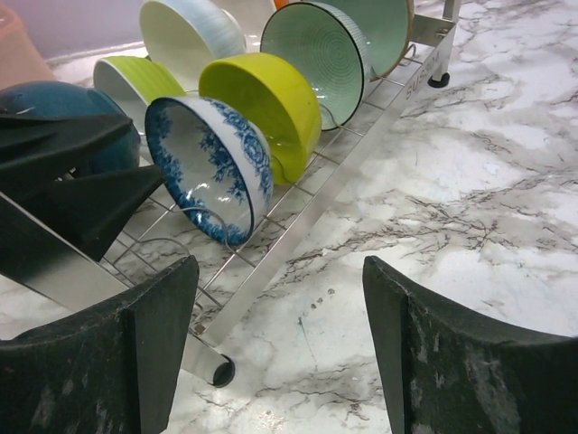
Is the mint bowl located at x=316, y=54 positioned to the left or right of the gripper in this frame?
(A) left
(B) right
B
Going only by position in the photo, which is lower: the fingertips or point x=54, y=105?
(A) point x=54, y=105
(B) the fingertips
B
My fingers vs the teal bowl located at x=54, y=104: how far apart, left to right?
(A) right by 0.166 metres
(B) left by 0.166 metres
B
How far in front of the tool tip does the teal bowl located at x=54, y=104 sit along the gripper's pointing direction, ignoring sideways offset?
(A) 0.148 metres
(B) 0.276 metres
A
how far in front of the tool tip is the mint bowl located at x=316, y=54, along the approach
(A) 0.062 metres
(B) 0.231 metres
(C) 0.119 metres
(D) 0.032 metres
B
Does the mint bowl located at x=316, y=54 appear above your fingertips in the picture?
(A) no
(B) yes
B
